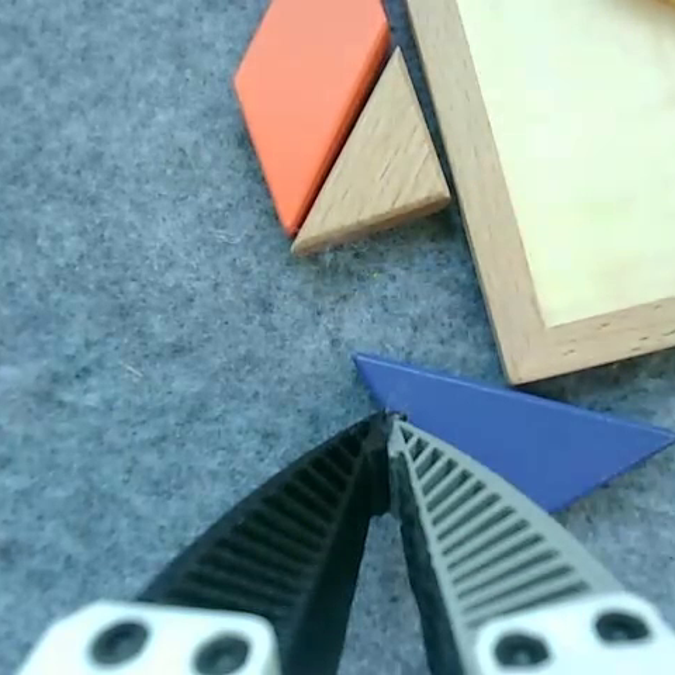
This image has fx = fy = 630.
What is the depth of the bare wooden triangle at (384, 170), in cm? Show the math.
Actual size ≈ 2.4 cm
Opposite edges: (342, 148), (447, 204)
Apparent size = √((447 − 342)² + (204 − 148)²) = 119 px
Distance = focal length × actual size ÷ apparent size = 630 × 2.4 ÷ 119 = 12.7 cm
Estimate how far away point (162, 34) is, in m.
0.14
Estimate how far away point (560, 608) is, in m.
0.08
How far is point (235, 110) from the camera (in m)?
0.14
